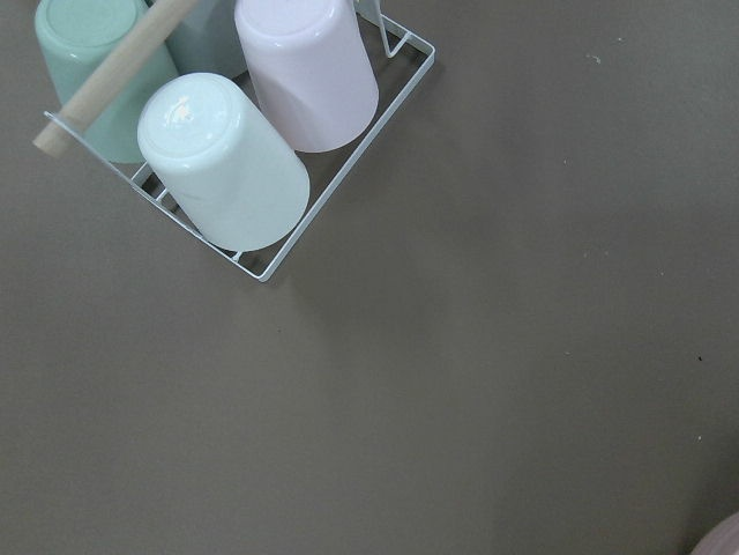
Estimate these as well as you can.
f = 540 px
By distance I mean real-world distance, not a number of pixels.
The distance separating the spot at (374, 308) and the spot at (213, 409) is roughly 13.7cm.
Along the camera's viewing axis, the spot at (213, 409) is 38.5cm out.
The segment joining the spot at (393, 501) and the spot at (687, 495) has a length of 19.7cm.
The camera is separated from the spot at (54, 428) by 38.7cm.
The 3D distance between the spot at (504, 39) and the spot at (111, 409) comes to 41.3cm.
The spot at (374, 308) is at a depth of 39.4cm.
